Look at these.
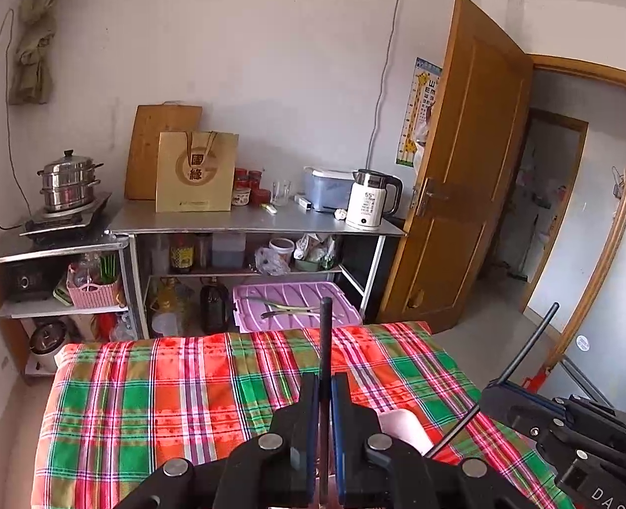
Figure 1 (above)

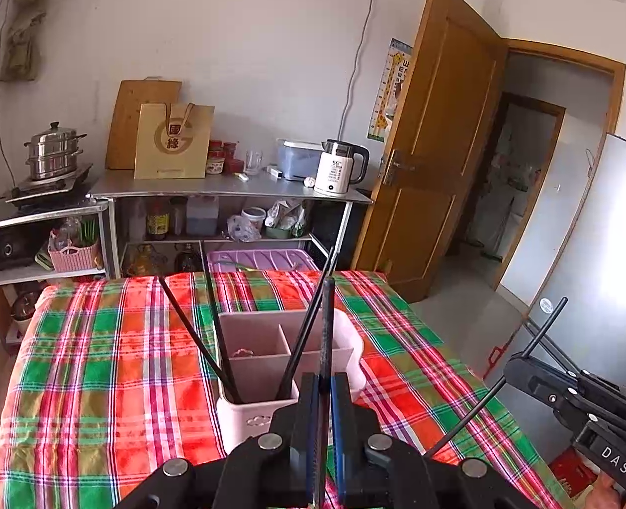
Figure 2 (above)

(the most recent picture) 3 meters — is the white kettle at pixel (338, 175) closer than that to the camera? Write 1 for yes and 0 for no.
1
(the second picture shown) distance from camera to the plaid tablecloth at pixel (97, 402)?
~0.3 meters.
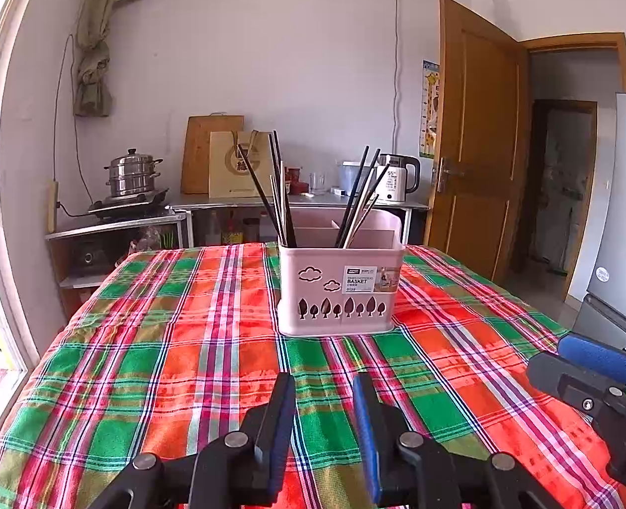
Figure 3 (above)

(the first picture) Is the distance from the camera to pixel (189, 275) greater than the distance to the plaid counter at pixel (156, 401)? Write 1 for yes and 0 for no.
1
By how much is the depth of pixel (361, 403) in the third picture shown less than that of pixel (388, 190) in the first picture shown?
1.2 meters.
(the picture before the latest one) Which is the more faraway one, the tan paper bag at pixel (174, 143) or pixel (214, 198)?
Pixel (214, 198).
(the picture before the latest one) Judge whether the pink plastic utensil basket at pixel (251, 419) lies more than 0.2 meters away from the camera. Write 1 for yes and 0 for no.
1
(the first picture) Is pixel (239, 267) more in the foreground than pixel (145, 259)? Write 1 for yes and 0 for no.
0
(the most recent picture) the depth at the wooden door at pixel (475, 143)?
~1.4 meters.
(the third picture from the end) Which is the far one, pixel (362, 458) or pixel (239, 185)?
Pixel (239, 185).
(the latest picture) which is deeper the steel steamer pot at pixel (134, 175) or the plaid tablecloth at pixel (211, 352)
The steel steamer pot.
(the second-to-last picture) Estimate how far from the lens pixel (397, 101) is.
~1.4 meters.
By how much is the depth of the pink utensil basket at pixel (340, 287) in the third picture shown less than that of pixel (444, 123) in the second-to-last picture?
1.1 meters.
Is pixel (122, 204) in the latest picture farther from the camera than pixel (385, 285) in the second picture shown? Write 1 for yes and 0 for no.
1
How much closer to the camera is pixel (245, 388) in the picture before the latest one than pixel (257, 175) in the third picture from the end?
1.2 meters.
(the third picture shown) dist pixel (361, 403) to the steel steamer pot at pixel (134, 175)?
~1.5 meters.
